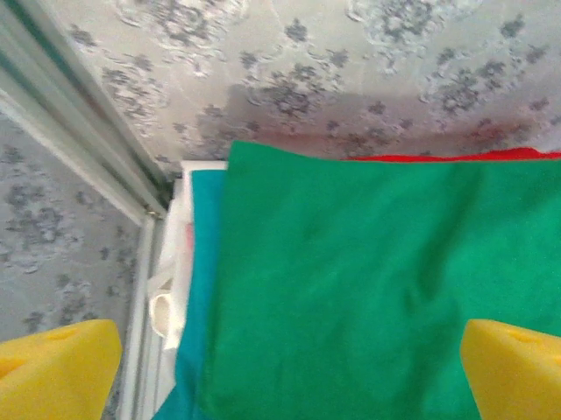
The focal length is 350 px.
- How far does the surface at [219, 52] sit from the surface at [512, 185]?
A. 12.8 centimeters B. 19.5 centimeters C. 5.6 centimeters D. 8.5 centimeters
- B
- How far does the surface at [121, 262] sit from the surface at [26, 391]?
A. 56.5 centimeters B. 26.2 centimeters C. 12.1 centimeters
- B
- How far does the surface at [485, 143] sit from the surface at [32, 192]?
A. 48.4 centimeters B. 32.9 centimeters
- B
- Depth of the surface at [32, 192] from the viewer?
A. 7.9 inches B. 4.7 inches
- A
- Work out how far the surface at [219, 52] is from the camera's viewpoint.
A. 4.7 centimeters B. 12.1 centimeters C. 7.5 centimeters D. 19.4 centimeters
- D
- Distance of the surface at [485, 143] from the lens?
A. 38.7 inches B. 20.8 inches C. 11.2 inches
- C
